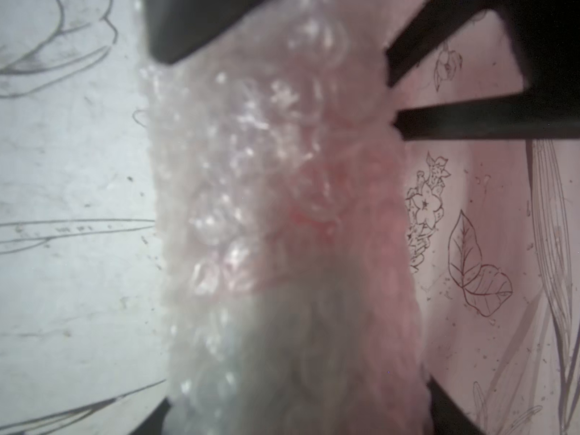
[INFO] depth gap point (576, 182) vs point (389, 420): 10 cm
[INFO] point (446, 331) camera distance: 13 cm
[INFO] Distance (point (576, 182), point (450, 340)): 14 cm
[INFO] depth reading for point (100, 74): 9 cm
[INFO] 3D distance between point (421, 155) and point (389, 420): 11 cm
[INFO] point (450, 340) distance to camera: 13 cm
